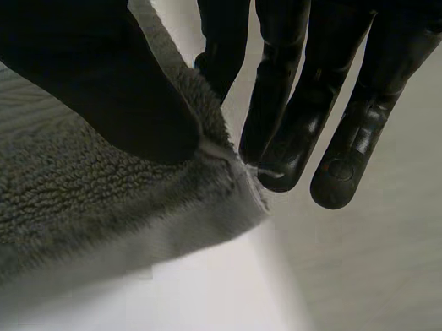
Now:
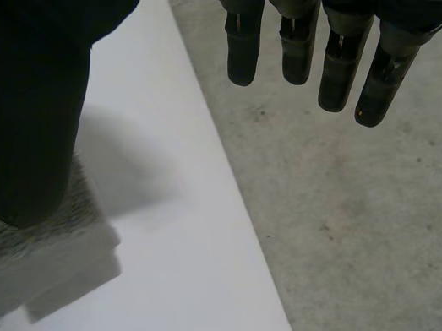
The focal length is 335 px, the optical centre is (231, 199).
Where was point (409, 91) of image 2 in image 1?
[420, 103]
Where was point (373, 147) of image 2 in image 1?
[388, 155]
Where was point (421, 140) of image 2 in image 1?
[434, 147]
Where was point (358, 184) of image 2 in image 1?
[377, 188]
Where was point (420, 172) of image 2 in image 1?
[435, 176]
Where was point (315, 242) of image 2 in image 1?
[342, 240]
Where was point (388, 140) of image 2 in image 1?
[402, 148]
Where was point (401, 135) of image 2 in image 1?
[415, 143]
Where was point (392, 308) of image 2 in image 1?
[416, 301]
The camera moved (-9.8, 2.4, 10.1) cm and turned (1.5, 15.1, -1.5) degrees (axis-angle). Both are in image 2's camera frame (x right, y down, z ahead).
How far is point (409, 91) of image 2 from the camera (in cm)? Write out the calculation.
Match in image 1: (420, 103)
Lens distortion: small
Corrected for the turn = (420, 103) rotated by (-1.5, -15.1, 1.5) degrees = (318, 125)
Parallax in x = 318 - 409 = -91 px
Pixels from centre = 318 - 231 = 87 px
Depth = (focal length * move right - pixels from centre * move ahead) / parallax = (335 * (-9.8) - 87 * 10.1) / (-91) = (-3283 - 878.7) / (-91) = -4161.7 / (-91) = 45.7 cm
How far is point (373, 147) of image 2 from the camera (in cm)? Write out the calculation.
Match in image 1: (388, 155)
Lens distortion: small
Corrected for the turn = (388, 155) rotated by (-1.5, -15.1, 1.5) degrees = (291, 170)
Parallax in x = 291 - 373 = -82 px
Pixels from centre = 291 - 231 = 60 px
Depth = (focal length * move right - pixels from centre * move ahead) / parallax = (335 * (-9.8) - 60 * 10.1) / (-82) = (-3283 - 606) / (-82) = -3889 / (-82) = 47.4 cm
